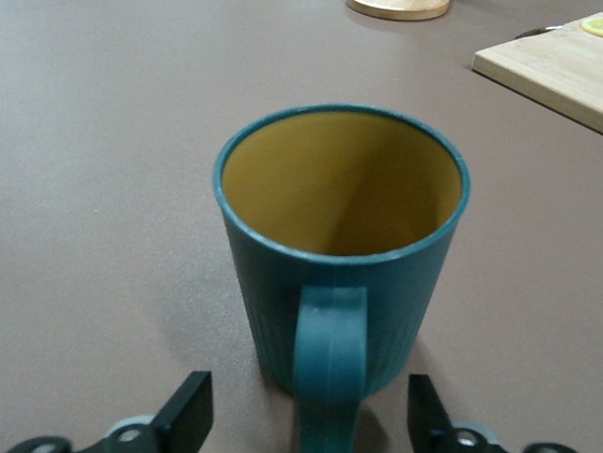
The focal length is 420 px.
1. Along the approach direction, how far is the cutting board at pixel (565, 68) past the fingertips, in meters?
0.246
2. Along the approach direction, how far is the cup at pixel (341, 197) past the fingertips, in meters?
0.035
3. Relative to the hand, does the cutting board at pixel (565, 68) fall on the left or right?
right
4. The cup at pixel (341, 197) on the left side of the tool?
No
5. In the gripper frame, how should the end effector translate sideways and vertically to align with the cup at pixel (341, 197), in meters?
0.012 to the right / 0.082 up
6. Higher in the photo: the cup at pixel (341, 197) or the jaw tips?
The cup at pixel (341, 197)
